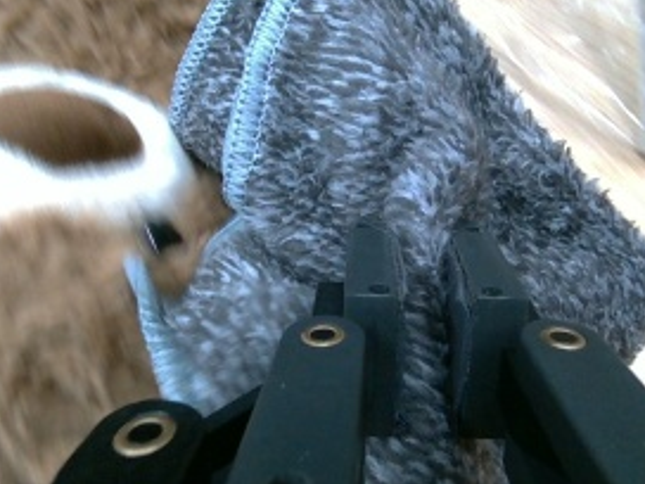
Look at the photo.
Q1. Quick one: depth of the grey garment at pixel column 428, row 134? Roughly is fine. Spell it out.
A1. Ten centimetres.

Q2. how far past the surface at column 373, row 352 is the surface at column 572, row 81, depth-wise
Roughly is fine. Spell it out.
A2. Fifteen centimetres.

Q3. how far is it the grey garment at pixel column 428, row 134 to the surface at column 373, row 352
Roughly is fine. Spell it out.
A3. Five centimetres.

Q4. between the surface at column 454, row 162 and the surface at column 610, row 387 which is further from camera
A4. The surface at column 454, row 162.

Q5. If I'm looking through this camera, how far away is the surface at column 409, row 236? Roughly is fine. Spell it out.
A5. Ten centimetres.

Q6. Please tell me the depth of the surface at column 228, row 342 as seen from the camera. Roughly is fine. Spell it out.
A6. Ten centimetres.

